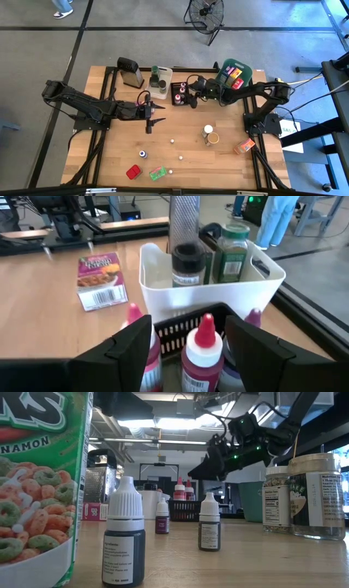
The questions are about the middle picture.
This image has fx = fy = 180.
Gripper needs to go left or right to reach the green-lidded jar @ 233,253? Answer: right
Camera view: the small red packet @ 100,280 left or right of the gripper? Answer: left
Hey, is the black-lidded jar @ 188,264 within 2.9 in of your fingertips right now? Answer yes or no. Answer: no
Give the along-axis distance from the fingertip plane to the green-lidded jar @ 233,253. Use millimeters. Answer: 200 mm
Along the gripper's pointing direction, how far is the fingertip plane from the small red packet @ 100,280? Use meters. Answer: 0.186 m
